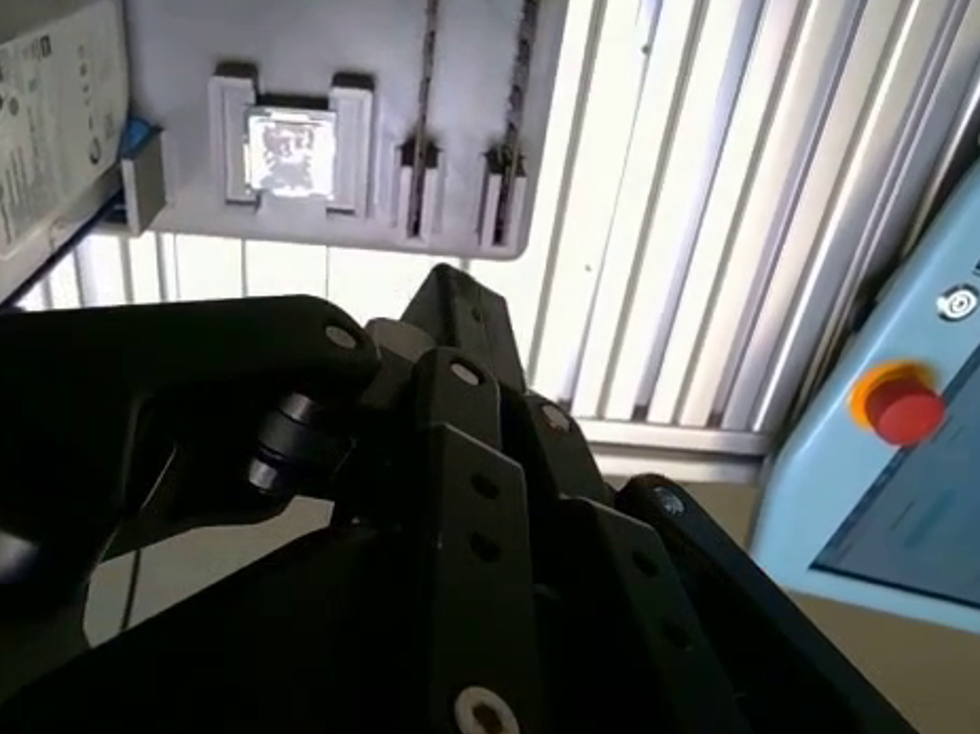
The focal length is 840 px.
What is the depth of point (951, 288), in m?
0.34
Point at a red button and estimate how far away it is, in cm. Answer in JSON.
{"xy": [902, 407], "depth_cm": 35.1}
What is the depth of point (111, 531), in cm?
7.6
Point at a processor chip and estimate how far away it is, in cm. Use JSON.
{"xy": [291, 151], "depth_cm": 33.9}
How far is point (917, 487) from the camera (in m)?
0.41
